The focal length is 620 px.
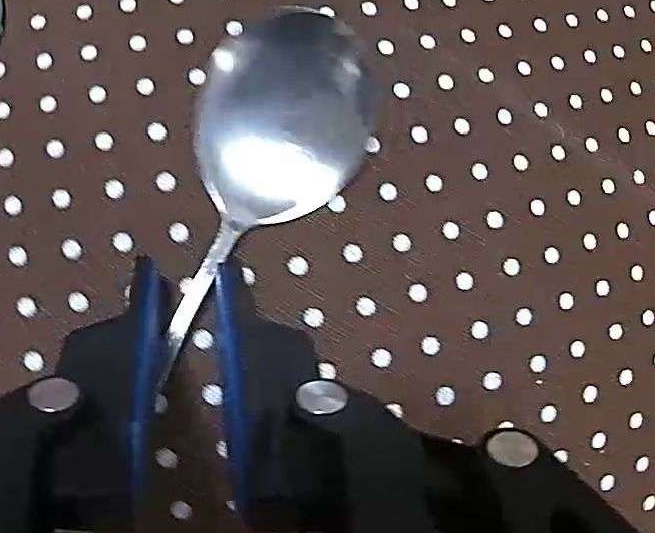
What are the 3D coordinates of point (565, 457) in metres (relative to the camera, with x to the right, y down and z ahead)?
(0.058, 0.047, 0.136)

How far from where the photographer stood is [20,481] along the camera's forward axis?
0.212 ft

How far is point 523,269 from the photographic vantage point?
14.2 centimetres

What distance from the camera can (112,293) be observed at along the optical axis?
0.12m

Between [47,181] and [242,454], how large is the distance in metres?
0.08

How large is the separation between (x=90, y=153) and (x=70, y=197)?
1.1 centimetres

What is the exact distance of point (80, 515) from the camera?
0.07m

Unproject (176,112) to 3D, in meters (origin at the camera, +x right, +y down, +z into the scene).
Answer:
(-0.034, -0.034, 0.132)

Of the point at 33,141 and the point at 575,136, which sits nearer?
the point at 33,141

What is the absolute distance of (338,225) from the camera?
13.6 cm

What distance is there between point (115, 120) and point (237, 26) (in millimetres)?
37

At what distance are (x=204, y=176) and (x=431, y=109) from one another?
5.6cm

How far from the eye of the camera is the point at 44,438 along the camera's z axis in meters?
0.07

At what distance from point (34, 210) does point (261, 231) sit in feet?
0.16

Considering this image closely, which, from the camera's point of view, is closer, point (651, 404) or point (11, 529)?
point (11, 529)

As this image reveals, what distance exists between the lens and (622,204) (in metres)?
0.15

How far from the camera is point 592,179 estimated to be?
0.15 meters

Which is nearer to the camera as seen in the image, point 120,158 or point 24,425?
point 24,425

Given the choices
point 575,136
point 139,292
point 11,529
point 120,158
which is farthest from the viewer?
point 575,136

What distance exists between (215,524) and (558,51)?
0.14 m

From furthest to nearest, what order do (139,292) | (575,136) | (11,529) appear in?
(575,136) → (139,292) → (11,529)

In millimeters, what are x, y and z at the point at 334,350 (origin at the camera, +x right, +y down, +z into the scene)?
(2, 18, 131)

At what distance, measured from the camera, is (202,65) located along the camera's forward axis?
135 millimetres
